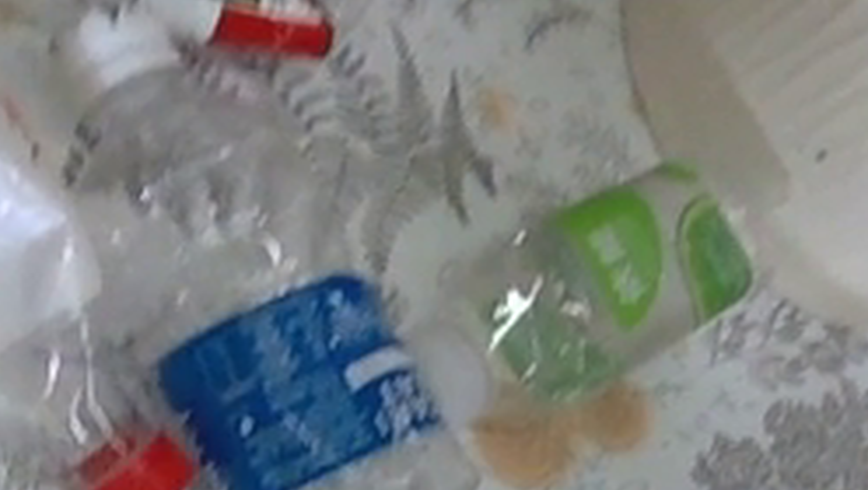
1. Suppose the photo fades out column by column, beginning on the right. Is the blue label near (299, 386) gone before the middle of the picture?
no
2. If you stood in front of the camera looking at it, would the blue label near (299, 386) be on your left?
no
